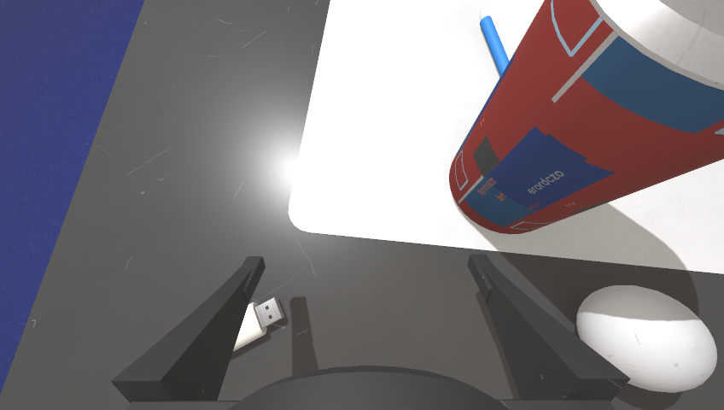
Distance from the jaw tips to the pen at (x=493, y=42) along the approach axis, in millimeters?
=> About 128 mm
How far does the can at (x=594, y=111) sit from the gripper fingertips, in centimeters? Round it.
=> About 10 cm
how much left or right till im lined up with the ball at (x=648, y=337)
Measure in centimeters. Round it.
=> Right: 11 cm
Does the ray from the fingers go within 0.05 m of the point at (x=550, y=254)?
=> No
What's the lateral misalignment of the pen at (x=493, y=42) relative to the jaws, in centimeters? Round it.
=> Right: 9 cm
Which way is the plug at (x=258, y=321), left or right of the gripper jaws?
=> Left
